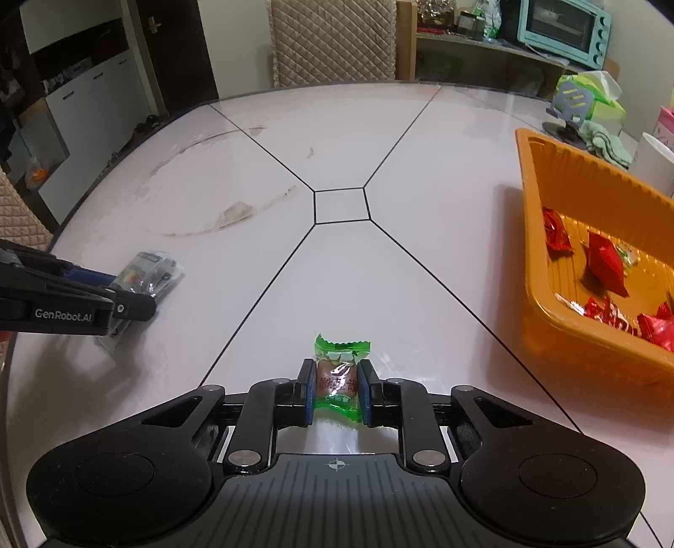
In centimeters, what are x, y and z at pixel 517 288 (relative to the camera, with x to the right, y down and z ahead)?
(13.2, -0.2, 20.4)

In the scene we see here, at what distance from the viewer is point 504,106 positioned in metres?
0.423

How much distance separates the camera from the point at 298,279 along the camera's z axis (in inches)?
8.65

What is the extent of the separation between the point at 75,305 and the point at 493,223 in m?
0.298

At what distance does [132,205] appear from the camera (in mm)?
298

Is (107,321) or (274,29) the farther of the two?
(274,29)

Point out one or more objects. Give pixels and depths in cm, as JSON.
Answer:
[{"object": "green candy", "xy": [339, 373], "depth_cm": 14.1}, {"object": "orange tray", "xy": [590, 337], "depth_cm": 10.7}]

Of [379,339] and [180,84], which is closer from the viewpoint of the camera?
[379,339]

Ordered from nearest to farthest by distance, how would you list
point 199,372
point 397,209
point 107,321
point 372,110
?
point 107,321
point 199,372
point 397,209
point 372,110

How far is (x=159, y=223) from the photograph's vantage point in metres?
0.271

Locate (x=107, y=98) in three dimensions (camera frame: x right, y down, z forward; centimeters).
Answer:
(-179.9, -150.8, 162.4)

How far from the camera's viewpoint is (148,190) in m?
0.312

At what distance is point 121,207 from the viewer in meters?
0.300

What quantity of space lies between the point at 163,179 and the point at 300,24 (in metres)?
0.877

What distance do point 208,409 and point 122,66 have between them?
306.8 centimetres

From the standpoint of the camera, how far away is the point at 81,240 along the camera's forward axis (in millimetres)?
276

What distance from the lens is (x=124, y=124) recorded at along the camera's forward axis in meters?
1.923

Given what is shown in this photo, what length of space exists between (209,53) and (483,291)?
4.663ft
